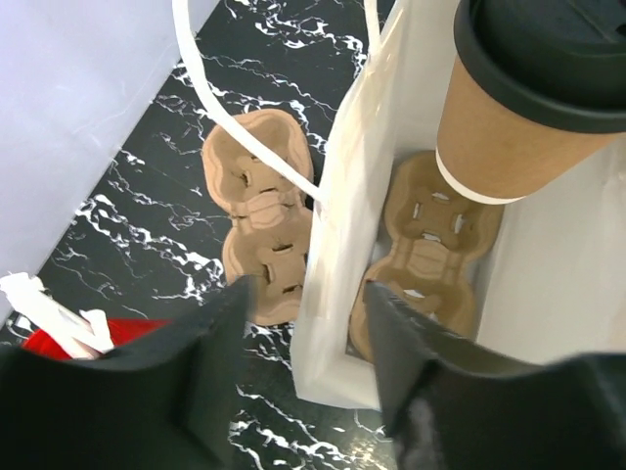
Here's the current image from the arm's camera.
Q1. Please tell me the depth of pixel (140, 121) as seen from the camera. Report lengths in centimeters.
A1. around 50.1 centimeters

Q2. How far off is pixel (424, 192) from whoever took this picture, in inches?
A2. around 14.7 inches

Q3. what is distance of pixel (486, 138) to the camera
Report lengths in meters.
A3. around 0.162 meters

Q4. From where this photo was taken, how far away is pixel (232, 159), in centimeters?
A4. around 41.8 centimeters

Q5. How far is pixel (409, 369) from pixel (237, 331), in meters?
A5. around 0.054 meters

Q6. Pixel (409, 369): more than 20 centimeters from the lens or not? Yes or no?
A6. no

